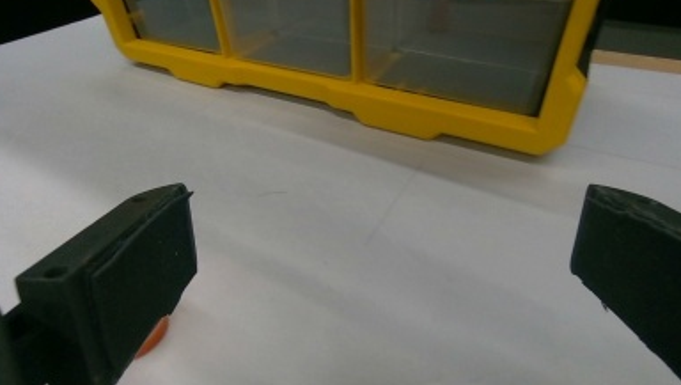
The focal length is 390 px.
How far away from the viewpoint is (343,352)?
149 millimetres

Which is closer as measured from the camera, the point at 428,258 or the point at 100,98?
the point at 428,258

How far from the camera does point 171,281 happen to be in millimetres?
81

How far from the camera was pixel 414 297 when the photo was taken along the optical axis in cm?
16.6

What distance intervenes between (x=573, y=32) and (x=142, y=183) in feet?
0.815

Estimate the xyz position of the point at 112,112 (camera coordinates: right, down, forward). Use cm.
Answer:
(-18.1, -6.4, 30.9)

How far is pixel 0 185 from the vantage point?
0.242 metres

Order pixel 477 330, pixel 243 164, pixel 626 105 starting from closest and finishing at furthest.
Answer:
pixel 477 330 → pixel 243 164 → pixel 626 105

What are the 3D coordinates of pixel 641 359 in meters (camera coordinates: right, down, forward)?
(0.111, 0.062, 0.139)

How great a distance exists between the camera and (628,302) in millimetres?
74

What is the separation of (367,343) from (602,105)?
25.5 cm

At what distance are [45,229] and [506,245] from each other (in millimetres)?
240

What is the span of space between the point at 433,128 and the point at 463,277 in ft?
0.356

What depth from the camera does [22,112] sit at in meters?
0.315

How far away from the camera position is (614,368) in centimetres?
13.8

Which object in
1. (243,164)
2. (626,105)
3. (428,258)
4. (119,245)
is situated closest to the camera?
(119,245)

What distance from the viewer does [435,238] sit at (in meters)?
0.190

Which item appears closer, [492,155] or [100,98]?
[492,155]

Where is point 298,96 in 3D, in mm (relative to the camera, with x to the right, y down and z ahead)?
(-34, -78, 314)

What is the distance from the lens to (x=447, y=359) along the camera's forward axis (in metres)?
0.145

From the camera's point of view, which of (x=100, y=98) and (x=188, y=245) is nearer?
(x=188, y=245)

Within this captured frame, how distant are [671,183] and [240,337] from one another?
23.9 centimetres

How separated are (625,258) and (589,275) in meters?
0.010
